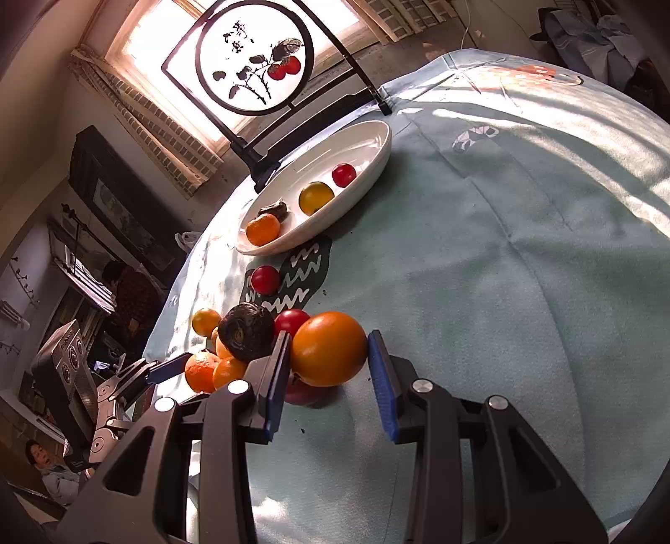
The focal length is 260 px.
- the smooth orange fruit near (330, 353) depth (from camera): 10.9 centimeters
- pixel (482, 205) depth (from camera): 15.5 centimeters
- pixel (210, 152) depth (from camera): 114.1 centimeters
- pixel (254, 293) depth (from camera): 28.5 centimeters
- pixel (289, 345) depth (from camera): 11.6 centimeters
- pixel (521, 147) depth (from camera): 14.3 centimeters
